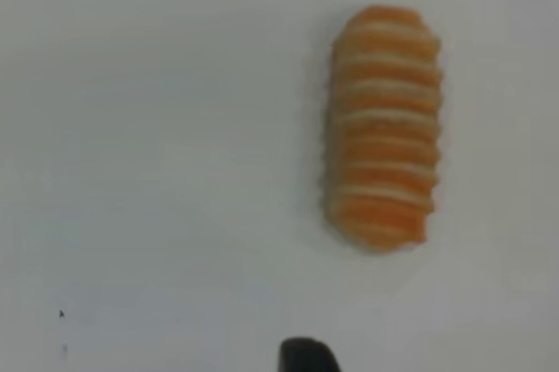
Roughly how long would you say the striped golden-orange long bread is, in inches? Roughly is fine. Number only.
6
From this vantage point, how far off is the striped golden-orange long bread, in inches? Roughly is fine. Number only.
18
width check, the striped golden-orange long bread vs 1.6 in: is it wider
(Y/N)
Y
